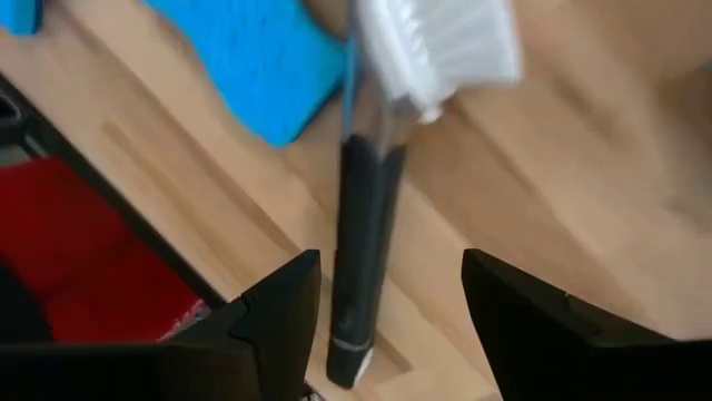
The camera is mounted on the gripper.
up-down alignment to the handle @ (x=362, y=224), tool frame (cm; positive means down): 2.1
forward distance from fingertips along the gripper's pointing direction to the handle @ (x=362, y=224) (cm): 7.6
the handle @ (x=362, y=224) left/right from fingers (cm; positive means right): -1.0
